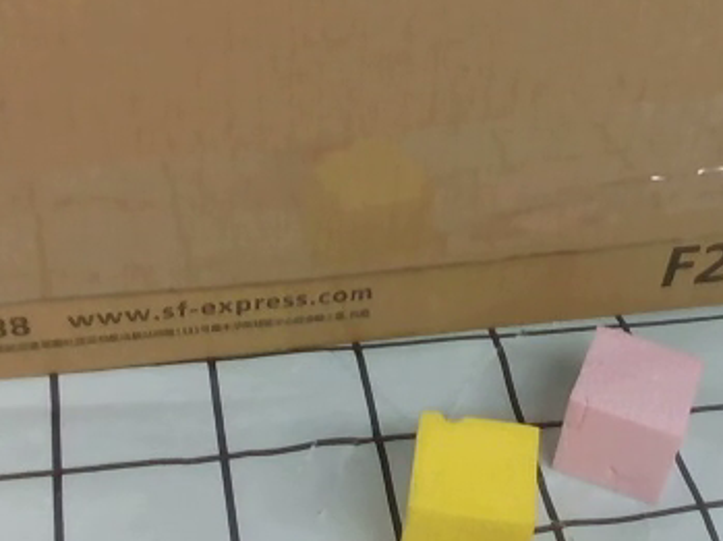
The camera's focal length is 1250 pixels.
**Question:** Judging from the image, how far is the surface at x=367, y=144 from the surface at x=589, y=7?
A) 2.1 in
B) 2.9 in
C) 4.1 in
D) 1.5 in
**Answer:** B) 2.9 in

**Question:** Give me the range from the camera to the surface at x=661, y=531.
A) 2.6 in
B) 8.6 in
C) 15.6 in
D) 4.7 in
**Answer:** C) 15.6 in

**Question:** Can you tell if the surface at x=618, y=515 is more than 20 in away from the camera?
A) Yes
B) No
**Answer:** B) No

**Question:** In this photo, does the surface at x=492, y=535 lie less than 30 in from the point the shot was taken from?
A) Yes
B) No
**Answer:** A) Yes

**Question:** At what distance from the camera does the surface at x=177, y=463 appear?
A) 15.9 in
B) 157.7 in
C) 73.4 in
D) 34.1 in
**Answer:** A) 15.9 in

